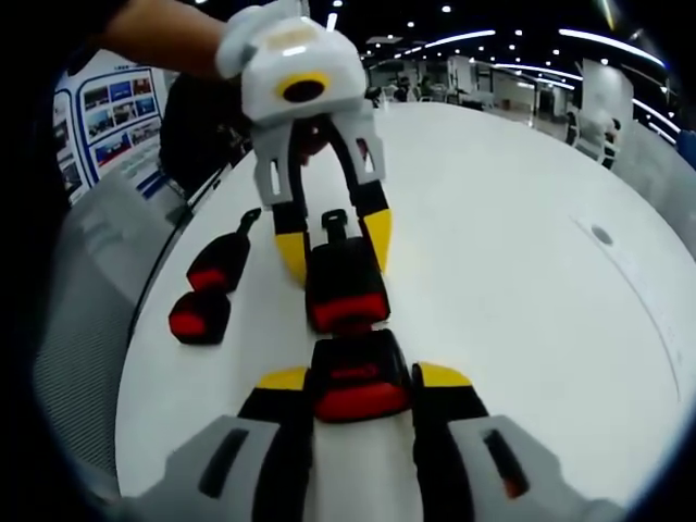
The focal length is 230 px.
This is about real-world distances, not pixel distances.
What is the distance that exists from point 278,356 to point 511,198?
315mm

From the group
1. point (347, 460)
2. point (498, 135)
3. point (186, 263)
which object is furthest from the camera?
point (498, 135)

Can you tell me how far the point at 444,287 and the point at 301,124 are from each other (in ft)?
0.53

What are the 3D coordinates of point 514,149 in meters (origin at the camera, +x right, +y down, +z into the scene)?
(0.383, -0.285, 0.403)

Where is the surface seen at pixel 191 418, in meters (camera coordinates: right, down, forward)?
(-0.119, 0.109, 0.106)

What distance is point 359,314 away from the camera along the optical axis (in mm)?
132

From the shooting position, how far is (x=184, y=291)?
20.3 centimetres

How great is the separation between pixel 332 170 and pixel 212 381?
0.35 meters

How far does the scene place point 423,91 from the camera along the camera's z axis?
4114mm

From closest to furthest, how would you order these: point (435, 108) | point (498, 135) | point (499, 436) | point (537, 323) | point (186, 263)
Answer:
1. point (499, 436)
2. point (537, 323)
3. point (186, 263)
4. point (498, 135)
5. point (435, 108)

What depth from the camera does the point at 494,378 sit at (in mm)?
108

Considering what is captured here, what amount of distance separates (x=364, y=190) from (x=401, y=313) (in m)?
0.09

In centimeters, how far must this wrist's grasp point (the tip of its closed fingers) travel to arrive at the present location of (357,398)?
3.1

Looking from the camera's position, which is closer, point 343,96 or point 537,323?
point 343,96

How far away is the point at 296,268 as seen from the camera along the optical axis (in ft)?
0.54

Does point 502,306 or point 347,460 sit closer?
point 347,460

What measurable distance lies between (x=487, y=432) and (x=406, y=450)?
6.6 cm

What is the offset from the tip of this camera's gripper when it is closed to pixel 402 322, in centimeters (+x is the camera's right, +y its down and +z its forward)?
(2.7, -2.5, 2.3)

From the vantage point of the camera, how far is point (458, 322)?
14.1cm

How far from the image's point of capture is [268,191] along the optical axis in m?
0.15

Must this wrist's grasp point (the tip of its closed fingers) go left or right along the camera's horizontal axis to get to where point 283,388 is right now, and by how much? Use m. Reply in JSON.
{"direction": "left", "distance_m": 0.034}

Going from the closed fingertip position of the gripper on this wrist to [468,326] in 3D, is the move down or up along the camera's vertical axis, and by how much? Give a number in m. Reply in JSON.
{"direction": "up", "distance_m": 0.022}

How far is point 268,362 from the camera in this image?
0.455 feet

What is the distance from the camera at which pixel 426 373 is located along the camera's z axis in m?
0.09

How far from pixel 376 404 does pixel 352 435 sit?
0.03 meters

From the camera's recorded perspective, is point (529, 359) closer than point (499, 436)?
No

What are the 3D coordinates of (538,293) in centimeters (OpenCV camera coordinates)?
(14.7, 2.1, 14.2)
